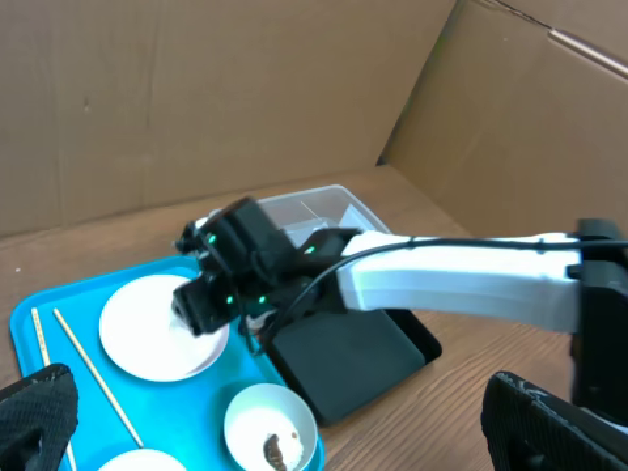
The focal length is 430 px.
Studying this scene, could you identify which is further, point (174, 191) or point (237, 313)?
point (174, 191)

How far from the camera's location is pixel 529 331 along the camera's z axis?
2.933 feet

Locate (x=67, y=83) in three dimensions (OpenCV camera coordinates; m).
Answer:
(-0.339, -0.210, 0.557)

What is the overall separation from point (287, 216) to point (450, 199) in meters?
0.480

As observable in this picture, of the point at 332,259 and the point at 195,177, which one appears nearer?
the point at 332,259

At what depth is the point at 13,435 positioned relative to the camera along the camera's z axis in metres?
0.070

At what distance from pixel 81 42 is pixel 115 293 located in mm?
354

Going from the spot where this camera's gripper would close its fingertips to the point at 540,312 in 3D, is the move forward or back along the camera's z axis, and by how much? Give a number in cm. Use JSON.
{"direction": "forward", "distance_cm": 23.0}

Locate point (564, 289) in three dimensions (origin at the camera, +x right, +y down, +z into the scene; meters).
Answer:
(0.174, 0.038, 0.308)

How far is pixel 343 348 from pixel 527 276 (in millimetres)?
434

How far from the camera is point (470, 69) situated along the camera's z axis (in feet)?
3.187

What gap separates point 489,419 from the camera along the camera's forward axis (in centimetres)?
9.6

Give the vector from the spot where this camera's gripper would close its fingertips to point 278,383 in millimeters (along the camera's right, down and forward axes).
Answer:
(-45, 185, 529)

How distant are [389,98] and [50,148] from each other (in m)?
0.736

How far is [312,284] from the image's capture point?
393 millimetres

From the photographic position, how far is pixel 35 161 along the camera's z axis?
603 mm

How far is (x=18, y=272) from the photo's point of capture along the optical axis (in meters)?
0.616

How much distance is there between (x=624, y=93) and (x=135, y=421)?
0.950 m

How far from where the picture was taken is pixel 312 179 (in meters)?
1.058

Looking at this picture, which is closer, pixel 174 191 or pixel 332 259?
pixel 332 259

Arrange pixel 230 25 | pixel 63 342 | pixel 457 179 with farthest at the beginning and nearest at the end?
pixel 457 179 > pixel 230 25 > pixel 63 342

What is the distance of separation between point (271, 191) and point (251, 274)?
1.802 feet

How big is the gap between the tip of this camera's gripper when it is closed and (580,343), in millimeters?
290

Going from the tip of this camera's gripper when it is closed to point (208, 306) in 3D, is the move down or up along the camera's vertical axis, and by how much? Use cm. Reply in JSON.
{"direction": "down", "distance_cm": 5.2}

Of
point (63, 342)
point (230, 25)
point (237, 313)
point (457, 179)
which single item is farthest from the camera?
point (457, 179)

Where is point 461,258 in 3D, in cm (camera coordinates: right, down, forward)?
(11.8, 1.9, 35.3)

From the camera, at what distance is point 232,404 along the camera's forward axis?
21.09 inches
